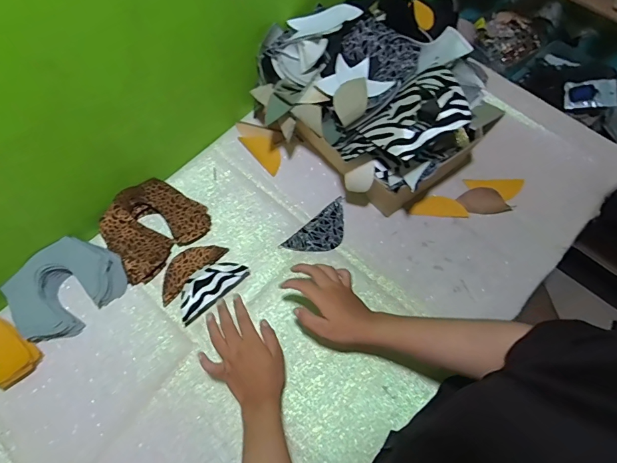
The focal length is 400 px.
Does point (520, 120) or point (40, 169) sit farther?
point (520, 120)

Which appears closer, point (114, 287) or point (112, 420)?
point (112, 420)

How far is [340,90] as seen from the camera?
2.080 ft

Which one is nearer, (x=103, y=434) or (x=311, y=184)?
(x=103, y=434)

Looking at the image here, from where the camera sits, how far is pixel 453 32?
1.994 ft

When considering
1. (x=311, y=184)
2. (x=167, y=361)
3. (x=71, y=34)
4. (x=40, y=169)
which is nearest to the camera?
(x=71, y=34)

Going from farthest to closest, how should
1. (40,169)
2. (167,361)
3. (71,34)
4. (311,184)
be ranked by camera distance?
(311,184) > (167,361) > (40,169) > (71,34)

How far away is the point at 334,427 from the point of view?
570 millimetres

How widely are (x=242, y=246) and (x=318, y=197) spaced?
162mm

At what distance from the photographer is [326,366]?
60.7 centimetres

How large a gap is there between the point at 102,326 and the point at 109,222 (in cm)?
16.7

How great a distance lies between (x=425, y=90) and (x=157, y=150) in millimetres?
440

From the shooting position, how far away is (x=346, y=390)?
59.2cm

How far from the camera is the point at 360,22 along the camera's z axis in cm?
67.1

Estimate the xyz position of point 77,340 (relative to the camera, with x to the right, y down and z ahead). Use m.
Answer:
(-0.356, 0.168, 0.633)

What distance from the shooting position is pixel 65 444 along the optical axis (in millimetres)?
579

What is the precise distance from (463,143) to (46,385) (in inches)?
29.00

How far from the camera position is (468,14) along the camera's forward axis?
1.114 m

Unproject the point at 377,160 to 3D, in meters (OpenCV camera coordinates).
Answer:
(0.105, -0.108, 0.611)

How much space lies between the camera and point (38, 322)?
0.613 m

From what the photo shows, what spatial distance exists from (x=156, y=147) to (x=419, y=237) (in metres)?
0.467

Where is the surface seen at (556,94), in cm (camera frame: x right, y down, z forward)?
(54.7, -30.2, 87.4)

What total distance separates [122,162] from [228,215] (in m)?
0.187
